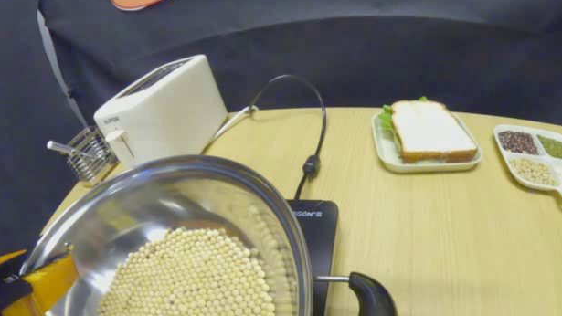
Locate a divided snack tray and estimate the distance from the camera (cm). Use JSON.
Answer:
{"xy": [545, 156], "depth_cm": 30.6}

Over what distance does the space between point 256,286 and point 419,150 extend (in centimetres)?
27.6

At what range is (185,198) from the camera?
0.814ft

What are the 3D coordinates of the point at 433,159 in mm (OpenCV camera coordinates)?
(196, -4, 349)

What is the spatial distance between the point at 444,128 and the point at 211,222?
13.28 inches

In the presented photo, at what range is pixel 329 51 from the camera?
584 millimetres

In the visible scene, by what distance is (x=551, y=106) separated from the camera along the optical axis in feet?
1.542

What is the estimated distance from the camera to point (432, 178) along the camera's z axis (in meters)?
0.349

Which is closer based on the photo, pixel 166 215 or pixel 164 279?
pixel 164 279

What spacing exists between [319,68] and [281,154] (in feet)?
0.914

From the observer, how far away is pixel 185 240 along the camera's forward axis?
0.797 ft

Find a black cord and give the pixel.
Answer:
[312, 166]

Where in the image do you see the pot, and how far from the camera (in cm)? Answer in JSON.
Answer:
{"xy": [161, 197], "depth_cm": 25.1}

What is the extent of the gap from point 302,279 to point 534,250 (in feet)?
0.939

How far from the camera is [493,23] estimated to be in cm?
42.8

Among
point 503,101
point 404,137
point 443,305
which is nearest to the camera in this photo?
point 443,305

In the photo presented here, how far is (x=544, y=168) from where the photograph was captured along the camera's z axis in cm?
29.6

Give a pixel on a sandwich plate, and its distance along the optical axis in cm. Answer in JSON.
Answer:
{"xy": [426, 139], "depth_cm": 36.1}

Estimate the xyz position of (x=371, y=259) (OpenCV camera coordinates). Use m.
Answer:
(0.091, 0.117, 0.273)

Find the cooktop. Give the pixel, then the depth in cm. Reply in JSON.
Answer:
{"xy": [312, 220], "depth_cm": 25.5}

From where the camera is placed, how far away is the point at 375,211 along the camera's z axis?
32.6cm

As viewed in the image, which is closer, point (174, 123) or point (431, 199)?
point (431, 199)
